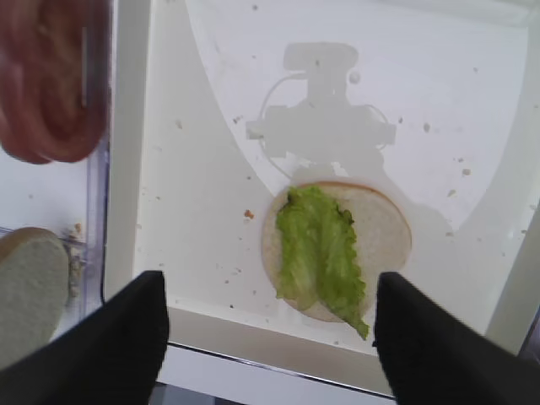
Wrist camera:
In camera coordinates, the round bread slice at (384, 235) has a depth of 0.241 m.
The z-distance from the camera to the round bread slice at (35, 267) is 0.235 m.
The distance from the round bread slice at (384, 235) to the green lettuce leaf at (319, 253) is 0.040 m.
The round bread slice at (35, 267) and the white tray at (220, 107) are 0.139 m apart.
